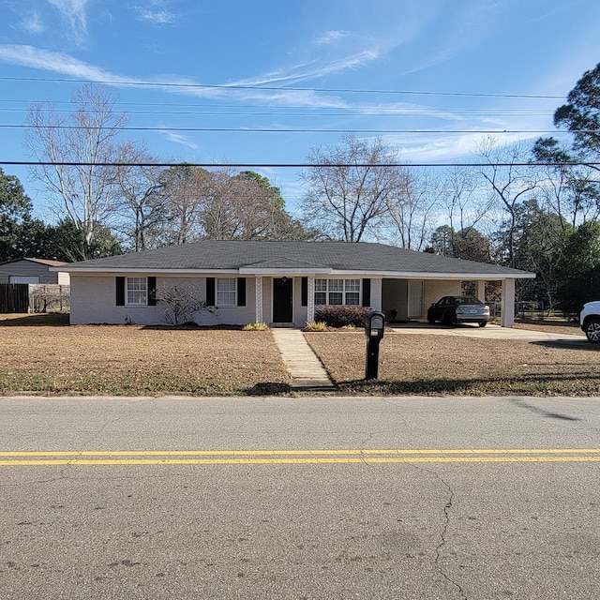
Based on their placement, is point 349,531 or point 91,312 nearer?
point 349,531

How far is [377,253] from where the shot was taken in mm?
25750

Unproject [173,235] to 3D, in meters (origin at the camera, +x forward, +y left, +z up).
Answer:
(44.81, 11.23, 5.72)

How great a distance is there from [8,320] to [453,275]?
2114cm

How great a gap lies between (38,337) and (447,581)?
16346 mm

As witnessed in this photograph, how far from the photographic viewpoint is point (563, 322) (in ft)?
97.7

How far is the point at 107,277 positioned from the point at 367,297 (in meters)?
11.5

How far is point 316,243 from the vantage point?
2817cm

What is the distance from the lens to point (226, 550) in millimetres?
3338

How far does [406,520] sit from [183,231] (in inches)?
1649

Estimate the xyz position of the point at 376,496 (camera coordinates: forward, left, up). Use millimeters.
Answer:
(4246, -645, -1658)

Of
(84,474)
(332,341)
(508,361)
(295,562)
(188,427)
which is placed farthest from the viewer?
(332,341)

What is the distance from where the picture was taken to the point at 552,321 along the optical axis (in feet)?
101

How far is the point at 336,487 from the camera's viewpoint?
4434mm

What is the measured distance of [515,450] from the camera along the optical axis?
5570 millimetres

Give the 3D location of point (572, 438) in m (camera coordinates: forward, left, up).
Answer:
(6.09, -3.30, -1.67)

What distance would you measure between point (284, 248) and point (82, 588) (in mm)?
23574

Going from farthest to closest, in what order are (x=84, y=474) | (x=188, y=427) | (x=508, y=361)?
(x=508, y=361) → (x=188, y=427) → (x=84, y=474)

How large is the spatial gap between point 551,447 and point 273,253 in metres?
19.8

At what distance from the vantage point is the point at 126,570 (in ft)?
10.2

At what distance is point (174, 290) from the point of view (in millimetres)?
21344

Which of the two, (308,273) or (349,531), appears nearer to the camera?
(349,531)
